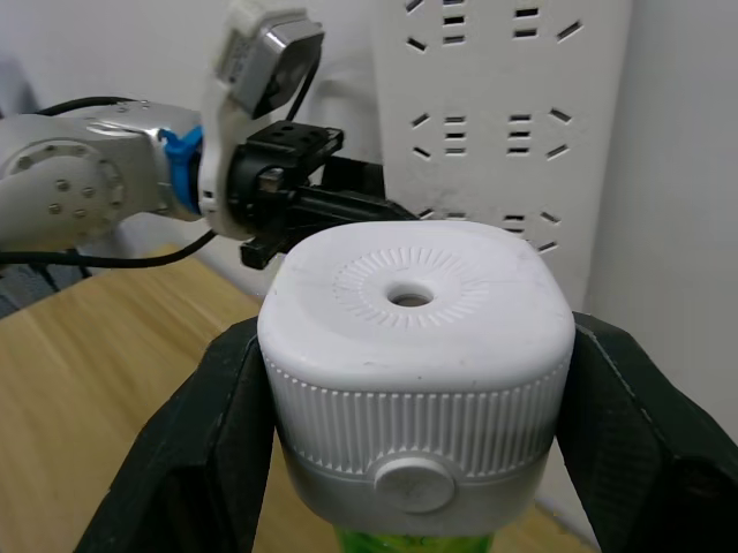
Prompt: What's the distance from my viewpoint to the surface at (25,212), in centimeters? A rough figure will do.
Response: The camera is 19cm from the surface at (25,212).

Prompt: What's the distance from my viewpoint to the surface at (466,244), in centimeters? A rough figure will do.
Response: The camera is 10cm from the surface at (466,244).

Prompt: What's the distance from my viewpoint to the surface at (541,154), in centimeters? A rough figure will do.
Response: The camera is 18cm from the surface at (541,154).

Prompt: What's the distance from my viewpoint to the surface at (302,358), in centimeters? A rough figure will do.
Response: The camera is 7cm from the surface at (302,358).

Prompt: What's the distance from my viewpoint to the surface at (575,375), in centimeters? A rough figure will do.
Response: The camera is 8cm from the surface at (575,375).

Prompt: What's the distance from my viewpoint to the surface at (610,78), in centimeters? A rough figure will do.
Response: The camera is 16cm from the surface at (610,78).

